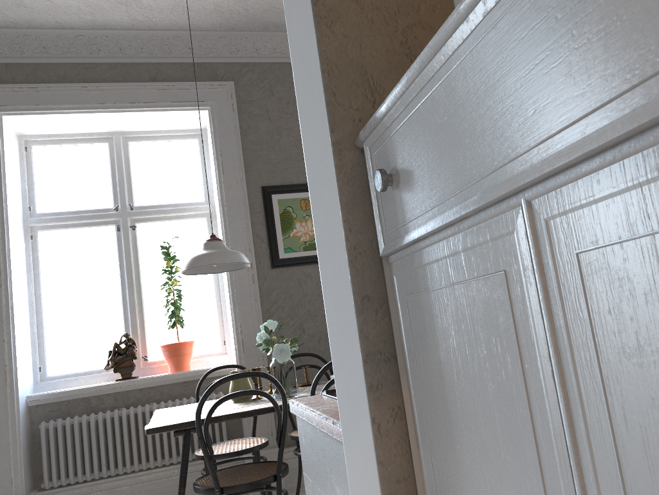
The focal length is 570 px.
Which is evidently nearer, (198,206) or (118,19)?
(118,19)

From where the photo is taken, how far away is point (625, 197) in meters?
0.34

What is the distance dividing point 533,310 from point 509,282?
4 centimetres

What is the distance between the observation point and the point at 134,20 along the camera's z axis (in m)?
3.89

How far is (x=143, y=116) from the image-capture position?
4.17 m

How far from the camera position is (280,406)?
269 cm

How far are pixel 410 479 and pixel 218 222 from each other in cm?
377

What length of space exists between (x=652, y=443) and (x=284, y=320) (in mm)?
3841

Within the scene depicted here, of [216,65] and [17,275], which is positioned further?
[216,65]

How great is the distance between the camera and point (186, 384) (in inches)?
159

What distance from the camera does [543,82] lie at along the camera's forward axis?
40 cm

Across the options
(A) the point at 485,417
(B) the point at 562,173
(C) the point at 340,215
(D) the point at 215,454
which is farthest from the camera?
(D) the point at 215,454

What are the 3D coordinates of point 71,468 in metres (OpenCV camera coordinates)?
(-1.82, 1.42, 3.67)

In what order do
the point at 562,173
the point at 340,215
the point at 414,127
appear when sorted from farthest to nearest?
1. the point at 340,215
2. the point at 414,127
3. the point at 562,173

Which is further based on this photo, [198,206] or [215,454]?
[198,206]

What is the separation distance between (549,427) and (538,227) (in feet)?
0.51

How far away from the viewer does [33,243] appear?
410cm

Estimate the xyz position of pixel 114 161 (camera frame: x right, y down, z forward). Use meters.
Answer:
(-1.83, -0.66, 4.35)

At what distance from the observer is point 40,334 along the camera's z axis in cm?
401

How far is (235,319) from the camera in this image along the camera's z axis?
13.1 ft

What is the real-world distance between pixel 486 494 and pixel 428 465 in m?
0.14

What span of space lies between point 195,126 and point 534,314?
438cm

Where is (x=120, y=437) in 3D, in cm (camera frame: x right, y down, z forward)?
(-156, 126, 379)
